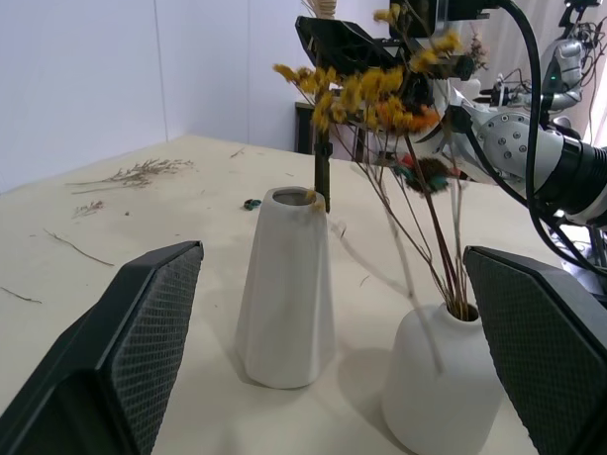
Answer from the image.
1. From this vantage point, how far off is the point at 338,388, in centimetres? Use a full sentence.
Relative to the camera, the point at 338,388 sits at a depth of 29 cm.
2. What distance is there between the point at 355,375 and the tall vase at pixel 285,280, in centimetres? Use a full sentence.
A string stretched from the point at 355,375 to the tall vase at pixel 285,280 would measure 11 cm.
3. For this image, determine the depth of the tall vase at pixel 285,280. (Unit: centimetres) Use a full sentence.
The tall vase at pixel 285,280 is at a depth of 25 cm.
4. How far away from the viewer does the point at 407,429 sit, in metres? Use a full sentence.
In this image, the depth of the point at 407,429 is roughly 0.24 m.
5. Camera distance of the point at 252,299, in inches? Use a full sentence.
The camera sees the point at 252,299 at a depth of 11 in.
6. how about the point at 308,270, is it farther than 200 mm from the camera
yep
